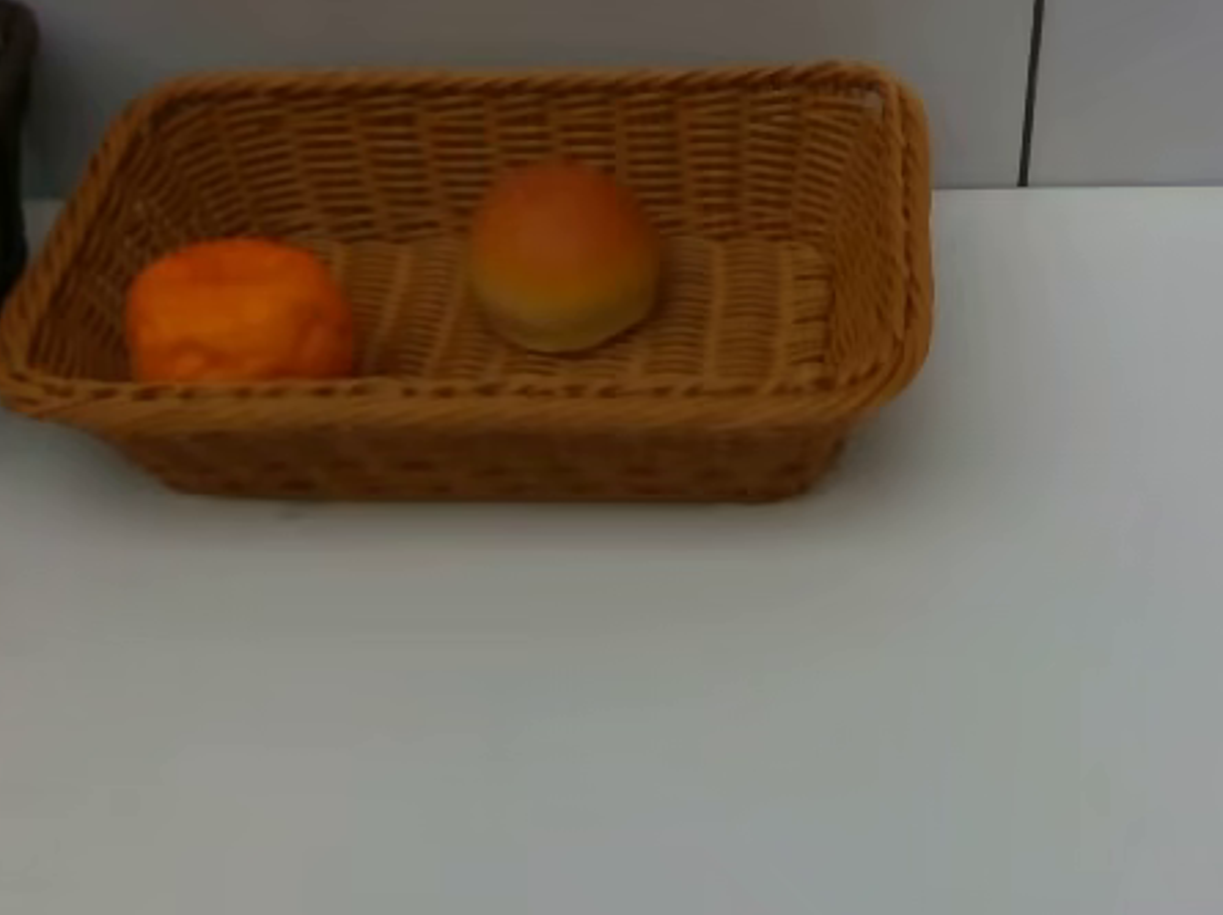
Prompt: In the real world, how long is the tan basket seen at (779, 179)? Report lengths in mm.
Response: about 291 millimetres

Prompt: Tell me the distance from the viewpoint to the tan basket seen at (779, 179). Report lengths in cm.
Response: about 61.9 centimetres

